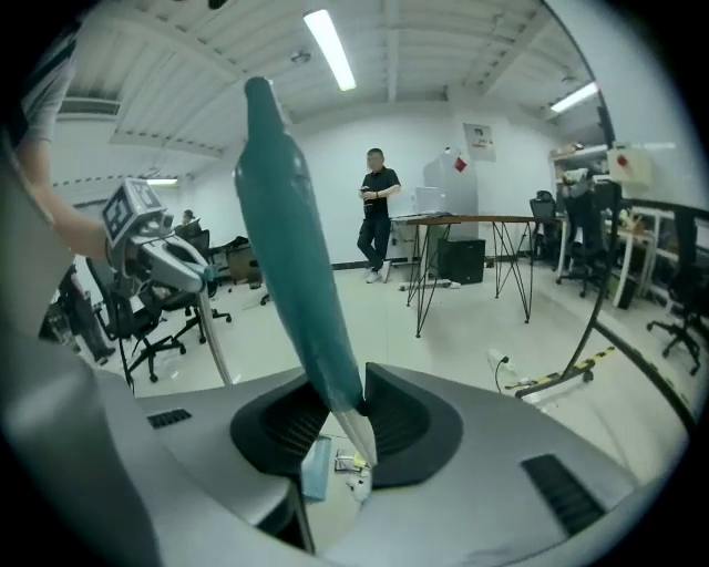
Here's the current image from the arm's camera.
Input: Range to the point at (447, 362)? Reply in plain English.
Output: The point at (447, 362) appears at a camera distance of 0.79 metres.
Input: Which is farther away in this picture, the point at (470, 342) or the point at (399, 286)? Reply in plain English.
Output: From the camera's viewpoint, the farther of the point at (470, 342) and the point at (399, 286) is the point at (399, 286).
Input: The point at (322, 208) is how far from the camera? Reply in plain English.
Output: The distance between the lens and the point at (322, 208) is 2.64 metres.
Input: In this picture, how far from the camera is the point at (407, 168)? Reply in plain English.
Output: Seen from the camera, the point at (407, 168) lies at a depth of 2.16 metres.
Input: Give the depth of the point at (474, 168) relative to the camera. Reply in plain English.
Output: In camera coordinates, the point at (474, 168) has a depth of 1.56 metres.
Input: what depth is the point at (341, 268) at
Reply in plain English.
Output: Seen from the camera, the point at (341, 268) lies at a depth of 2.92 metres.
